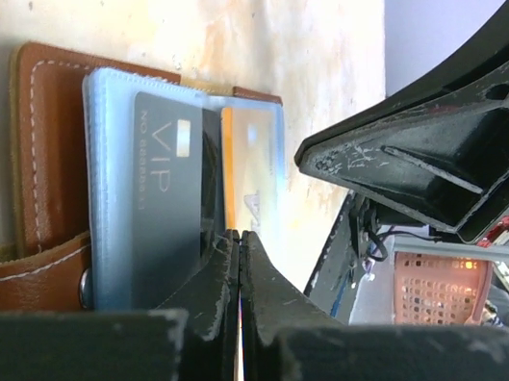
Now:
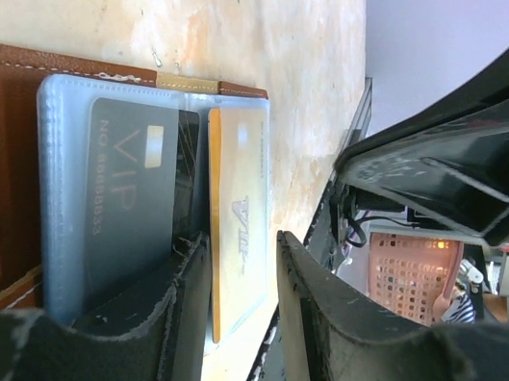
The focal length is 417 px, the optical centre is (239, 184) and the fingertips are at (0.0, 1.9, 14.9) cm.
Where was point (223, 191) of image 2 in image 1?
[236, 184]
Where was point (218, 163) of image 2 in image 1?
[231, 157]
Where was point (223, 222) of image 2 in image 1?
[236, 212]
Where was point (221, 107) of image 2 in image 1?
[233, 107]
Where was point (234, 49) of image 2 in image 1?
[249, 58]
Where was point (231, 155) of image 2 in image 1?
[242, 151]
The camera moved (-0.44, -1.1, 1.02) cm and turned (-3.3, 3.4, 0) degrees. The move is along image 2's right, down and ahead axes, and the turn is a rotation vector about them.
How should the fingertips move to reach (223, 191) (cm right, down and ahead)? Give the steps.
In image 1: (236, 184)
Lens distortion: small
With the camera's turn undone = (236, 184) rotated by (3.3, -3.4, 0) degrees = (211, 160)
Shift in y = 160 − 191 = -31 px
Pixels from centre = 160 − 184 = -24 px
Depth = (focal length × move down − pixels from centre × move ahead) / shift = (417 × (-1.1) − (-24) × 1.02) / (-31) = (-458.7 − (-24.48)) / (-31) = -434.22 / (-31) = 14.0 cm
Right of the camera = (x − centre x) × depth / focal length = (223 − 239) × 14.0 / 417 = -0.5 cm
Down from the camera = (y − centre y) × depth / focal length = (191 − 184) × 14.0 / 417 = 0.2 cm
From the fingertips = (right, down, depth) − fingertips = (-0.5, 0.2, 14.0) − (0.0, 1.9, 14.9) = (-0.5, -1.7, -0.9) cm
Would the fingertips close on that exact spot? maybe
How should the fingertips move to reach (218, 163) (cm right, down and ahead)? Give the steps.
In image 1: (231, 157)
Lens distortion: small
With the camera's turn undone = (231, 157) rotated by (3.3, -3.4, 0) degrees = (206, 133)
Shift in y = 133 − 163 = -30 px
Pixels from centre = 133 − 184 = -51 px
Depth = (focal length × move down − pixels from centre × move ahead) / shift = (417 × (-1.1) − (-51) × 1.02) / (-30) = (-458.7 − (-52.02)) / (-30) = -406.68 / (-30) = 13.6 cm
Right of the camera = (x − centre x) × depth / focal length = (218 − 239) × 13.6 / 417 = -0.7 cm
Down from the camera = (y − centre y) × depth / focal length = (163 − 184) × 13.6 / 417 = -0.7 cm
From the fingertips = (right, down, depth) − fingertips = (-0.7, -0.7, 13.6) − (0.0, 1.9, 14.9) = (-0.7, -2.6, -1.3) cm
Would the fingertips close on that exact spot? no
